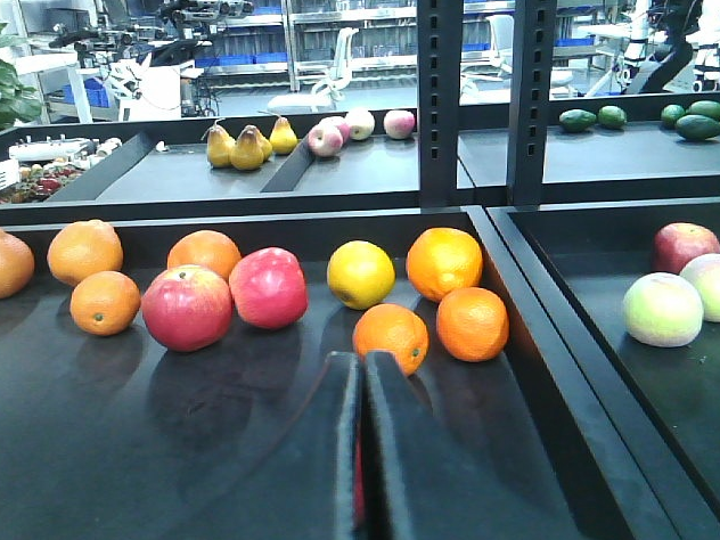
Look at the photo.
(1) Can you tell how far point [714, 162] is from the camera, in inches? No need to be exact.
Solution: 46 in
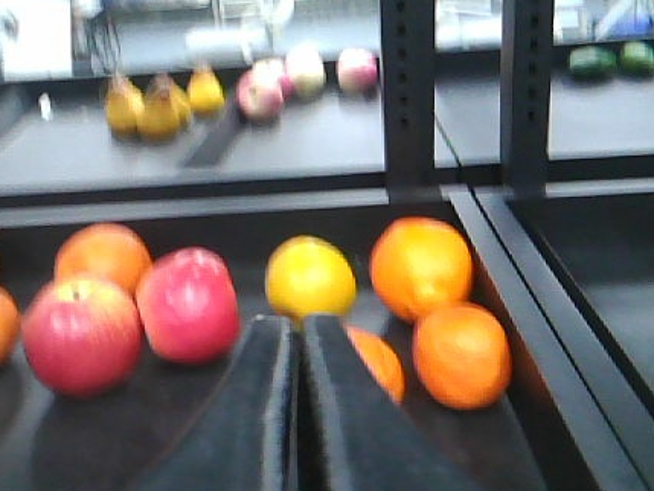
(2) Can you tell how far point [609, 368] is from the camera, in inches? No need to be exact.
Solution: 21 in
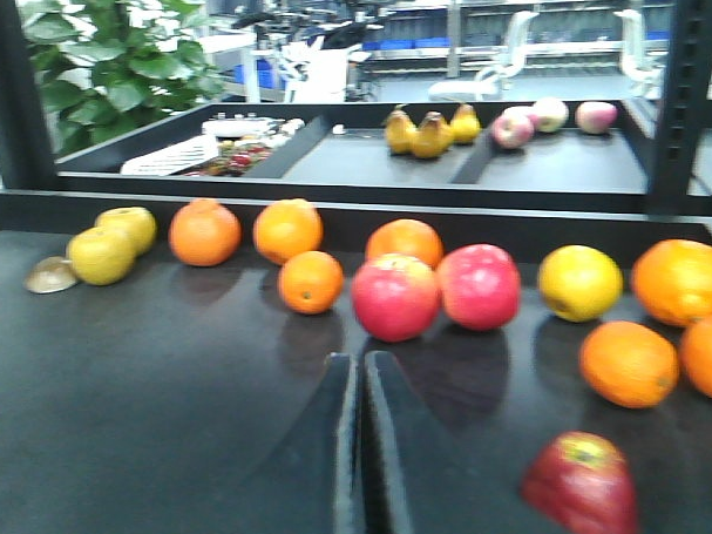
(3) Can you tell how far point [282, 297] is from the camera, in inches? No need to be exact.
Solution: 29 in
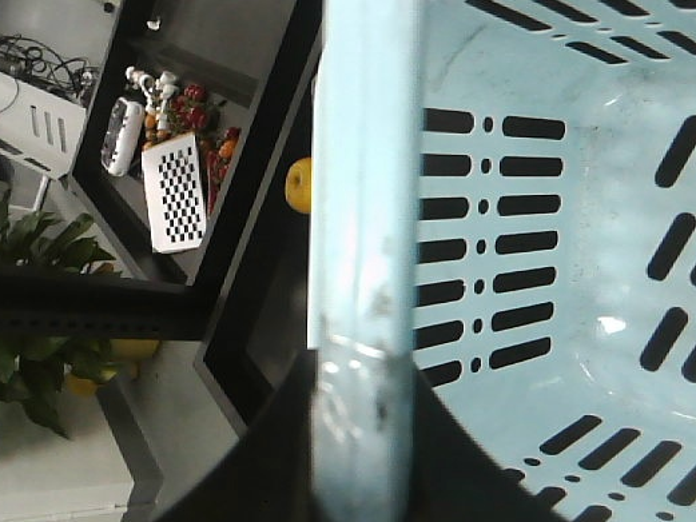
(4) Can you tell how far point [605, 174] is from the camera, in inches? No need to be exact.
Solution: 12 in
